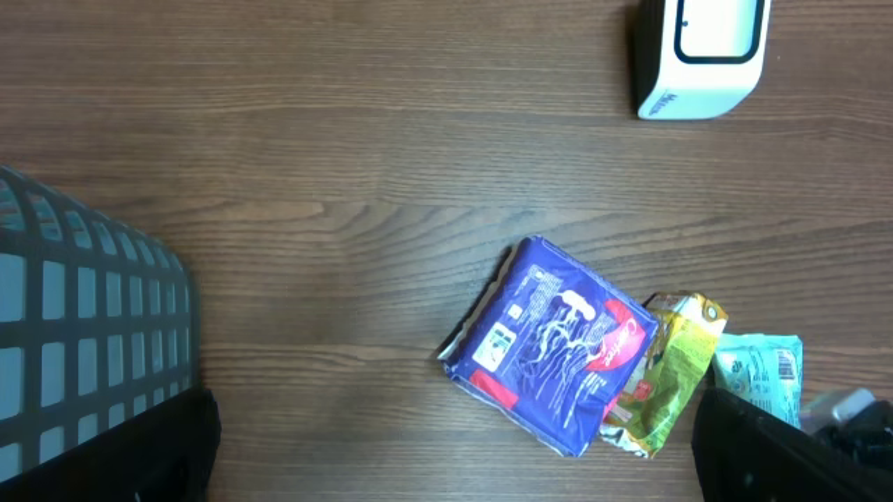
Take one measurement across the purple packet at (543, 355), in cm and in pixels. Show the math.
Actual span ≈ 12.7 cm
Edge pixels: (505, 413), (597, 275)
Span in the image = √((597 - 505)² + (413 - 275)²) = 166 px
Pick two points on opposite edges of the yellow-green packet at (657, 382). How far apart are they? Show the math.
Actual span ≈ 13.6 cm
Edge pixels: (629, 451), (695, 293)
Span in the image = √((695 - 629)² + (451 - 293)²) = 171 px
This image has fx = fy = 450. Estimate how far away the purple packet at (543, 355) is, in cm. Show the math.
Distance from the camera = focal length · actual span / span in the image = 450 · 12.7 / 166 = 34.4 cm
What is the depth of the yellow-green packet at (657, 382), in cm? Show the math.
Distance from the camera = focal length · actual span / span in the image = 450 · 13.6 / 171 = 35.8 cm
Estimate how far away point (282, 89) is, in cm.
41.2
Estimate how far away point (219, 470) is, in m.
0.371
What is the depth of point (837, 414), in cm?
28.3
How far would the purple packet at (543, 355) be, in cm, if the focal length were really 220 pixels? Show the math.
Distance from the camera = focal length · actual span / span in the image = 220 · 12.7 / 166 = 16.8 cm
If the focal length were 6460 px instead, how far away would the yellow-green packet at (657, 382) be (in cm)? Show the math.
Distance from the camera = focal length · actual span / span in the image = 6460 · 13.6 / 171 = 513.8 cm
